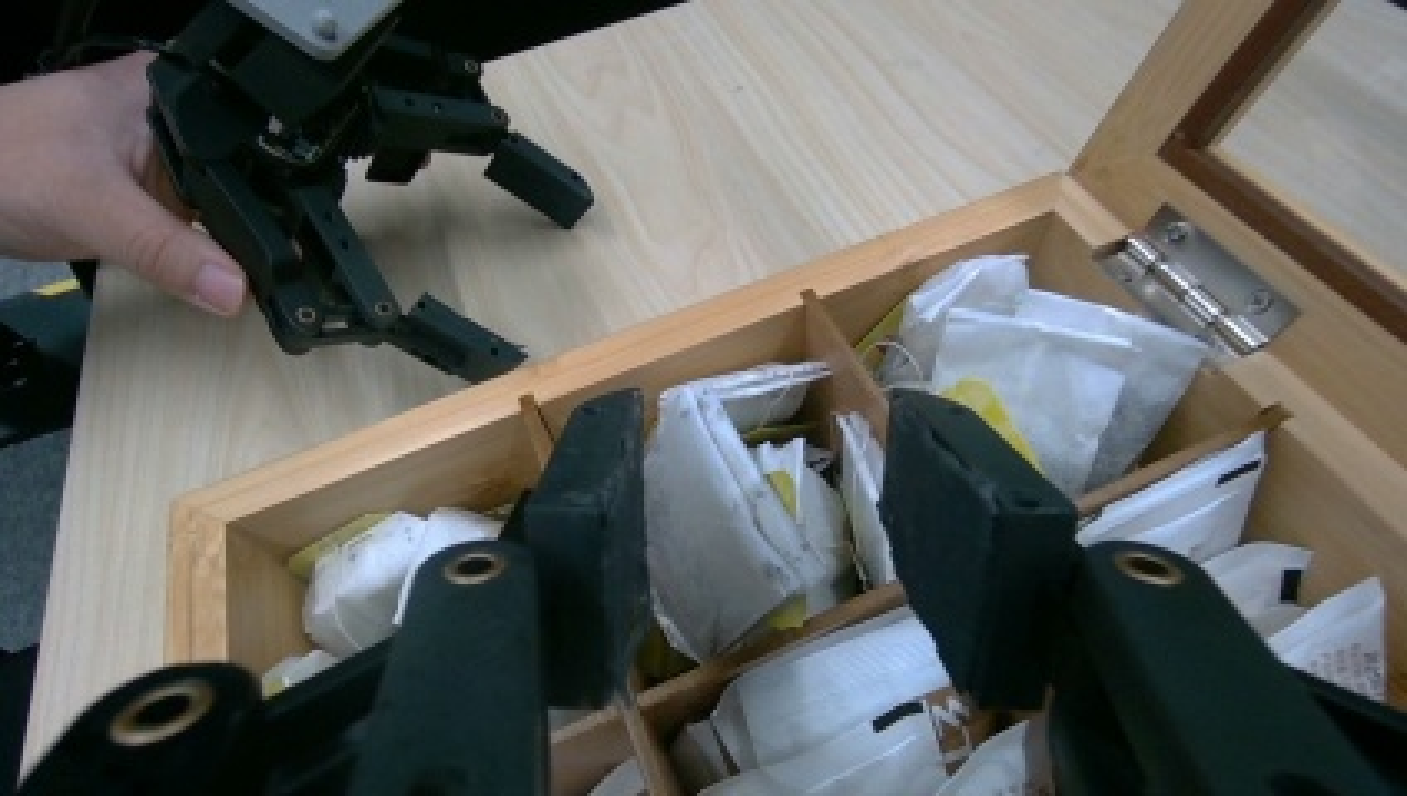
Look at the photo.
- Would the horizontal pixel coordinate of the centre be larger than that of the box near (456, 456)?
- Yes.
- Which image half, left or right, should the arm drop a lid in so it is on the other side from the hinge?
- Left.
